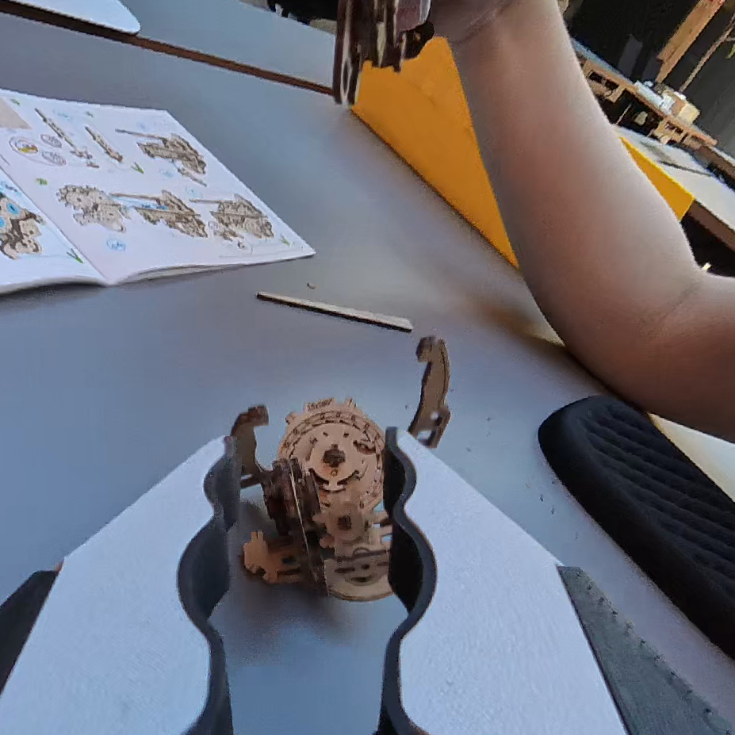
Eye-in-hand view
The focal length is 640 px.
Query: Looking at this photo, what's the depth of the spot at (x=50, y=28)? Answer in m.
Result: 0.447 metres
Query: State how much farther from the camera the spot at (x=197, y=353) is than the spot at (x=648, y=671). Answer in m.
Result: 0.201 metres
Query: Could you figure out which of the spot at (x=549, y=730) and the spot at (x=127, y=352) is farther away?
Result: The spot at (x=127, y=352)
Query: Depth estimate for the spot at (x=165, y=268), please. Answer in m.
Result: 0.307 metres
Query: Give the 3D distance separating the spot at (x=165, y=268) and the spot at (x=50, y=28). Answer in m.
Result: 0.243 metres
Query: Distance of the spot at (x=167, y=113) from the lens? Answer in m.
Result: 0.444 metres
